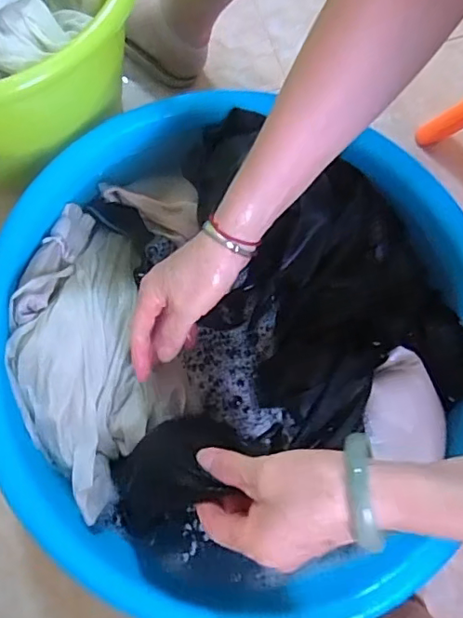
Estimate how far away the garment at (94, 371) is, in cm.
51.6
